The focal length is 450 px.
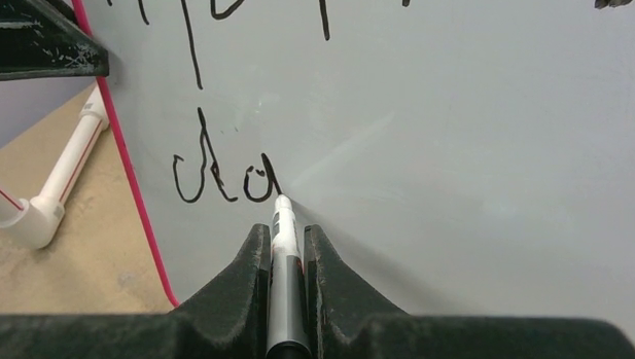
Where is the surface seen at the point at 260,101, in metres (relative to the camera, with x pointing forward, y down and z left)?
(0.204, -0.036, 0.026)

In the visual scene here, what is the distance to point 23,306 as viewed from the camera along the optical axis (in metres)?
0.377

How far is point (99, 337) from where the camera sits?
3.5 cm

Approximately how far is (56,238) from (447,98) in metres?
0.407

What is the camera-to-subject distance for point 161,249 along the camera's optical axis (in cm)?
28.2

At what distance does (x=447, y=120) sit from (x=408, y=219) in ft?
0.164

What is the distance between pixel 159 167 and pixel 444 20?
0.554 ft

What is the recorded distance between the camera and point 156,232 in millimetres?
276

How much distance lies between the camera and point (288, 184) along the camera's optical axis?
0.721 ft

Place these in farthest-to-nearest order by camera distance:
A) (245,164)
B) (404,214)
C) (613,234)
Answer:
(245,164) → (404,214) → (613,234)

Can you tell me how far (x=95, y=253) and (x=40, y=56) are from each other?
0.244 meters

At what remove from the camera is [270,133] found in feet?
0.690

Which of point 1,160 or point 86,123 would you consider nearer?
point 86,123

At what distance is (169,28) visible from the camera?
20.5 cm

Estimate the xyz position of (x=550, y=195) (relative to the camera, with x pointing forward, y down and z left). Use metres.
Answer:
(0.173, 0.006, -0.088)

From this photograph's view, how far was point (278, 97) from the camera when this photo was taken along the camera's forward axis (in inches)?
7.86

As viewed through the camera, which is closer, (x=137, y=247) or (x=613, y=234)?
(x=613, y=234)

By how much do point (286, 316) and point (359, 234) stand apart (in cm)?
11.8

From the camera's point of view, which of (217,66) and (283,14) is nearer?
(283,14)

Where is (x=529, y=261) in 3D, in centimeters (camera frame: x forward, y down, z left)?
(18.8, 3.4, -8.8)

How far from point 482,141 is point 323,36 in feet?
0.242

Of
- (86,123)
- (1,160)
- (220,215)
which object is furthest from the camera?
(1,160)

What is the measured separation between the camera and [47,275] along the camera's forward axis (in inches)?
15.50
